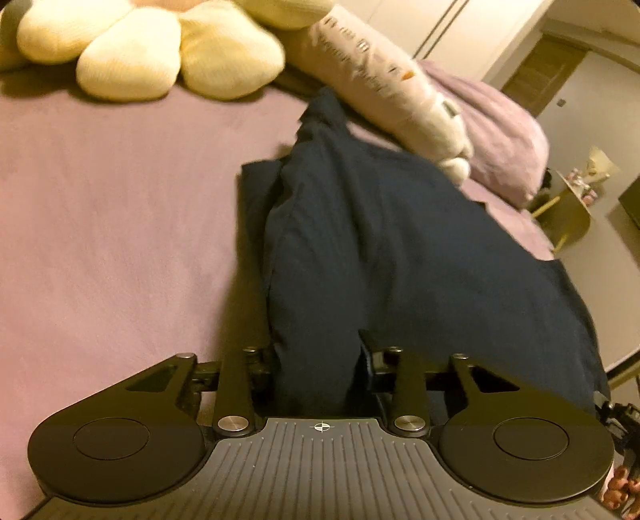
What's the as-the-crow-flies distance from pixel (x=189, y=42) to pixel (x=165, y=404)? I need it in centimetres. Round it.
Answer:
44 centimeters
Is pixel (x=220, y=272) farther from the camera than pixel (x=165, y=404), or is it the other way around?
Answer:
Pixel (x=220, y=272)
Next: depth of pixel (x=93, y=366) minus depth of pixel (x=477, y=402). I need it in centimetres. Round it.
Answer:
6 centimeters
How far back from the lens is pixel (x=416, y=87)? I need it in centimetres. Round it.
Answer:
44 centimeters
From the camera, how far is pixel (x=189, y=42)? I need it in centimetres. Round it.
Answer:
30 centimeters
